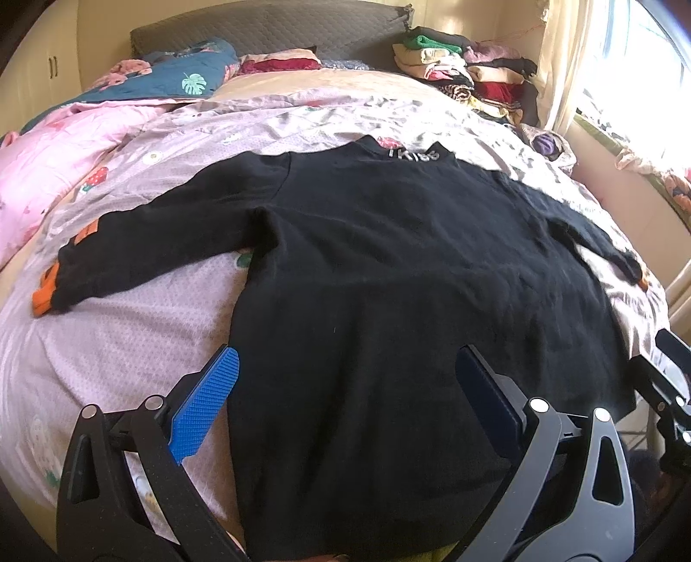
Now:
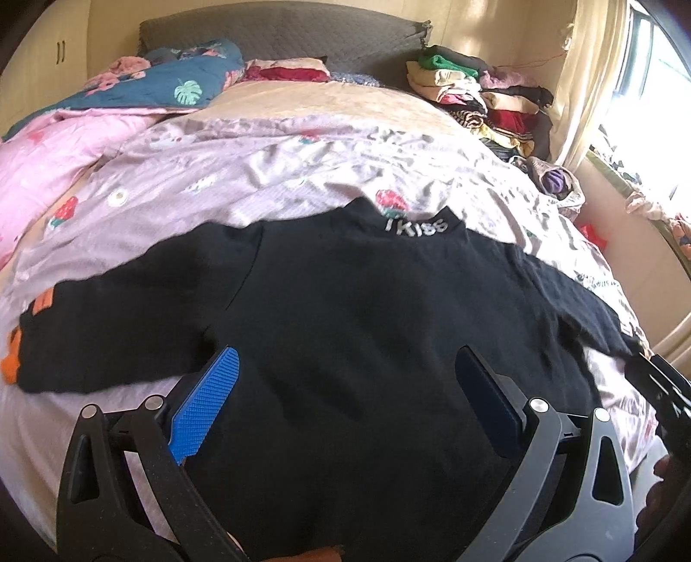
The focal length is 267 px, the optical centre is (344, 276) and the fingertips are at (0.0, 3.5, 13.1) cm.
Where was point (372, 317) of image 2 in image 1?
[385, 204]
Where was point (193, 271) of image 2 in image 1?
[239, 182]
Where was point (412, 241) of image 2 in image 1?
[411, 163]
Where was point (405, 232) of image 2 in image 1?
[405, 157]
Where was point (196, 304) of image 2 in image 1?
[244, 200]
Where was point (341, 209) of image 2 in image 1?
[352, 143]
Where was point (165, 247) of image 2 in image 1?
[212, 171]
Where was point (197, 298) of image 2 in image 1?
[244, 197]
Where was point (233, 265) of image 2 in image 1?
[271, 177]
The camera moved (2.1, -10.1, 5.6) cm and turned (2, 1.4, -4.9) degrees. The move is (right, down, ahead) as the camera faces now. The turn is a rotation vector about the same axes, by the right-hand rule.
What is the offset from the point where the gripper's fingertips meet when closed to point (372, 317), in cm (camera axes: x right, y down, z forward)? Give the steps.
Same point in image 1: (385, 204)
Lens distortion: small
Without the rotation = (385, 204) rotated by (-2, -1.4, 4.9) degrees = (384, 218)
Shift in y = 218 - 317 = -99 px
Pixels from centre = 218 - 276 = -58 px
Depth = (focal length × move down - pixels from centre × move ahead) / shift = (267 × (-10.1) - (-58) × 5.6) / (-99) = (-2696.7 - (-324.8)) / (-99) = -2371.9 / (-99) = 24.0 cm
Right of the camera = (x - centre x) × depth / focal length = (372 - 344) × 24.0 / 267 = 2.5 cm
Down from the camera = (y - centre y) × depth / focal length = (317 - 276) × 24.0 / 267 = 3.7 cm
Offset = (right, down, depth) - fingertips = (2.5, 3.7, 24.0) - (0.0, 3.5, 13.1) = (2.5, 0.2, 10.9) cm
Between the fingers? no
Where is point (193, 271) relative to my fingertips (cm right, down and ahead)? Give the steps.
Same point in image 1: (239, 182)
Lens distortion: too large to triangulate
Depth by eye ≈ 21.4 cm
Right of the camera ≈ -13.7 cm
Down from the camera ≈ -0.4 cm
Offset = (right, down, depth) - fingertips = (-13.7, -0.4, 21.4) - (0.0, 3.5, 13.1) = (-13.7, -3.9, 8.3) cm
Between the fingers? no
